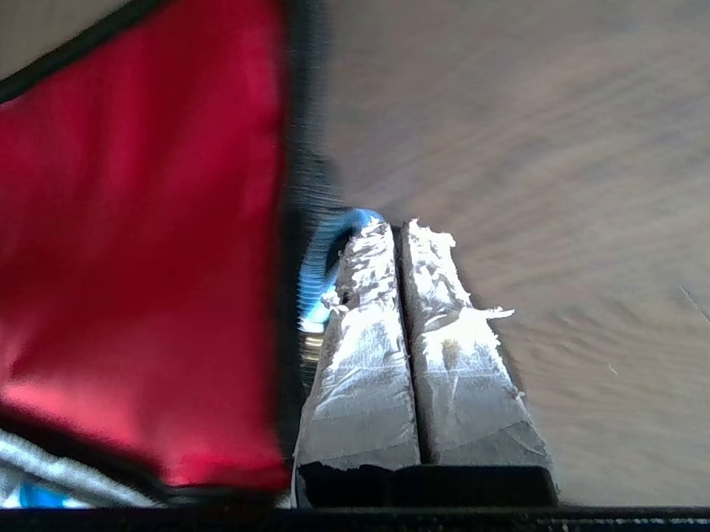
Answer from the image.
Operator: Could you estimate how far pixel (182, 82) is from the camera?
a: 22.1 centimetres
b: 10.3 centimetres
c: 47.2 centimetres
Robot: a: 22.1 centimetres
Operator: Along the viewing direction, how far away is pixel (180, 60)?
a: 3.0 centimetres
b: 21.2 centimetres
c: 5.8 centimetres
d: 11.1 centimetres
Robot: b: 21.2 centimetres
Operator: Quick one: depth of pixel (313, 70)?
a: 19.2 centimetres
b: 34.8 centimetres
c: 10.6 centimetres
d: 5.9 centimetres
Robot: a: 19.2 centimetres
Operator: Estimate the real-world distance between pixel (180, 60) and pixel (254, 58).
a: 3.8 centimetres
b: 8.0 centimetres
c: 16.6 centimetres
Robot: a: 3.8 centimetres
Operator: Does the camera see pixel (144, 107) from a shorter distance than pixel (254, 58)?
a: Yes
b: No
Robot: b: No
